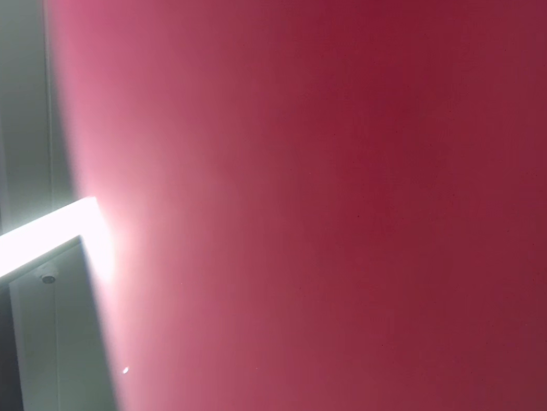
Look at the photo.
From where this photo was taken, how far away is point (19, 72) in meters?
1.69 metres.
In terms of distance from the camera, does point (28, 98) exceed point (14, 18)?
Yes.
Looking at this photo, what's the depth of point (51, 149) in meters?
2.02 metres.
